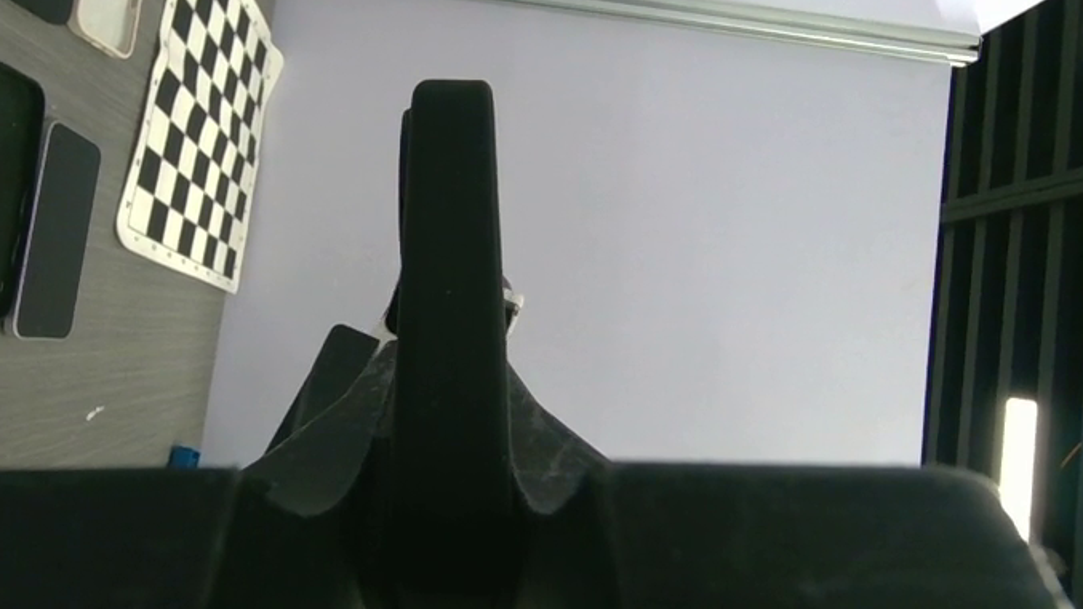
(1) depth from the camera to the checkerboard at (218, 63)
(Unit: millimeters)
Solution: 738mm
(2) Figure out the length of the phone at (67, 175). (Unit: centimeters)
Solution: 14.3cm
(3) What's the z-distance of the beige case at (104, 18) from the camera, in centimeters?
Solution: 50.5cm
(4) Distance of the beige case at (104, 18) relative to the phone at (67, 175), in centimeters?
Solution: 12.3cm
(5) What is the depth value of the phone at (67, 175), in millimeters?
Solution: 479mm
